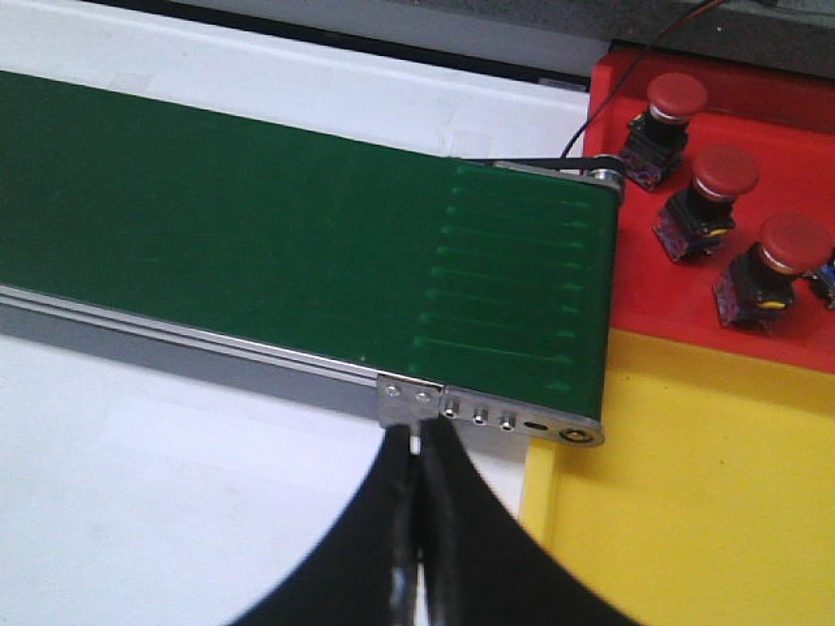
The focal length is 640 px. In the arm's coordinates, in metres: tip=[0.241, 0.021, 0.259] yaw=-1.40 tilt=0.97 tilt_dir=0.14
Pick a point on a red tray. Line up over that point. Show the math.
Red tray: at (658, 299)
Going straight down, the gripper lands: below the image
Error right in the image ≈ 0.162 m
Error up in the image ≈ 0.198 m
Image right, in the arm's axes = (cos(yaw), sin(yaw)) = (cos(-1.40), sin(-1.40)) = (0.170, -0.985)
Image up, in the arm's axes = (-sin(yaw), cos(yaw)) = (0.985, 0.170)
Move = error right · image right + error up · image up = 0.162 · (0.170, -0.985) + 0.198 · (0.985, 0.170) = (0.223, -0.126) m
New position = tip + move = (0.241, 0.021) + (0.223, -0.126) = (0.464, -0.105) m
Length of the move = √(0.223² + (-0.126)²) = 0.256 m
Lined up before the move (within 0.02 m)? 0.256 ≥ 0.02, so no
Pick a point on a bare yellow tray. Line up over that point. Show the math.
Bare yellow tray: at (705, 509)
Going straight down, the gripper lands: below the image
Error right in the image ≈ 0.158 m
Error up in the image ≈ 0.064 m
Image right, in the arm's axes = (cos(yaw), sin(yaw)) = (cos(-1.40), sin(-1.40)) = (0.170, -0.985)
Image up, in the arm's axes = (-sin(yaw), cos(yaw)) = (0.985, 0.170)
Move = error right · image right + error up · image up = 0.158 · (0.170, -0.985) + 0.064 · (0.985, 0.170) = (0.090, -0.145) m
New position = tip + move = (0.241, 0.021) + (0.090, -0.145) = (0.331, -0.124) m
Length of the move = √(0.090² + (-0.145)²) = 0.171 m
Lined up before the move (within 0.02 m)? 0.171 ≥ 0.02, so no
